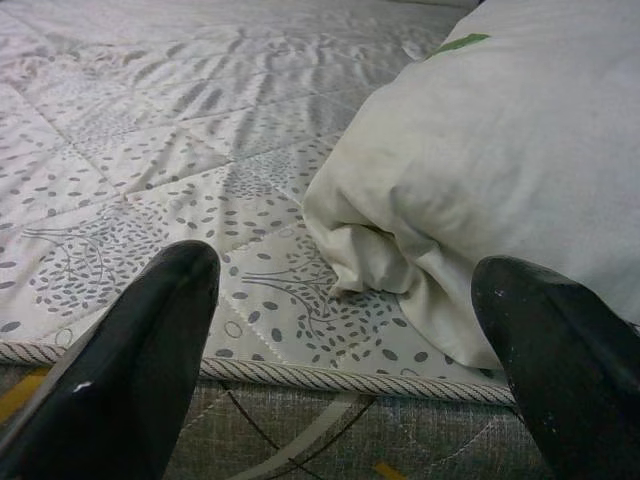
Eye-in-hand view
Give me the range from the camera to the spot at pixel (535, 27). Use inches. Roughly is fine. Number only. 9
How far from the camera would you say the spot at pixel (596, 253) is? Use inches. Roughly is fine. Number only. 6
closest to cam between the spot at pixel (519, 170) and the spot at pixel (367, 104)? spot at pixel (519, 170)
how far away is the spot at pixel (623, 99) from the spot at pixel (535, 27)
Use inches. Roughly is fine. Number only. 4
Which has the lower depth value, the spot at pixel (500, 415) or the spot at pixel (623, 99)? spot at pixel (623, 99)
